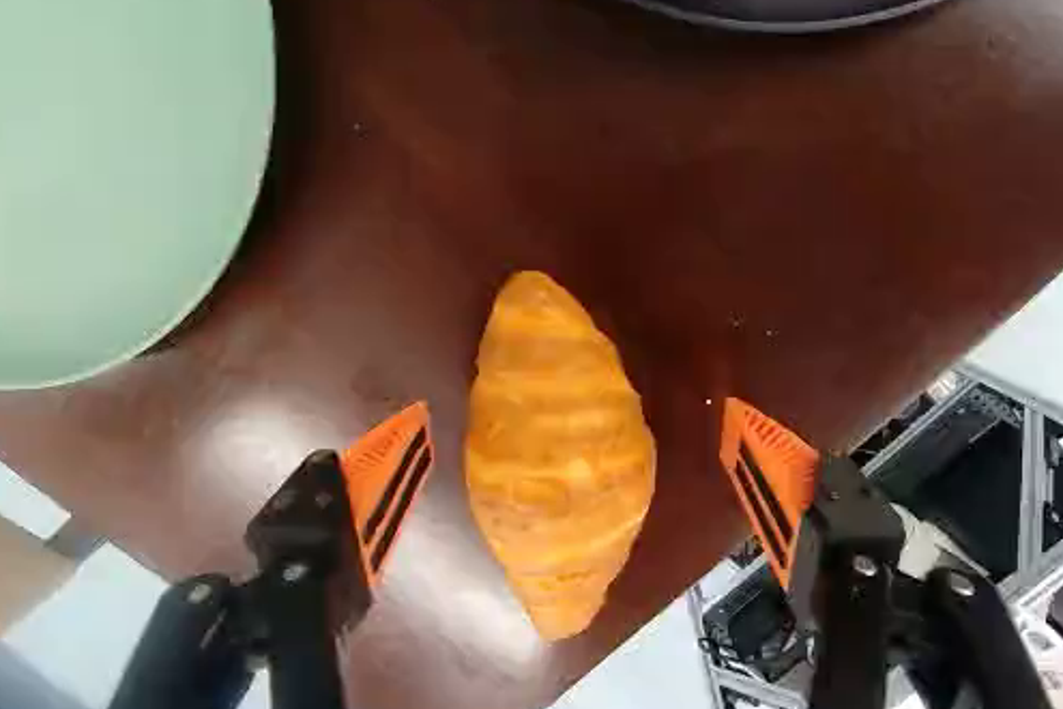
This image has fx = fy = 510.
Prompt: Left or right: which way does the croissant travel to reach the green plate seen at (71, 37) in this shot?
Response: left

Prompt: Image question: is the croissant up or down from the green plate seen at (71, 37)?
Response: down

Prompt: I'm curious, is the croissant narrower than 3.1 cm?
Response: no

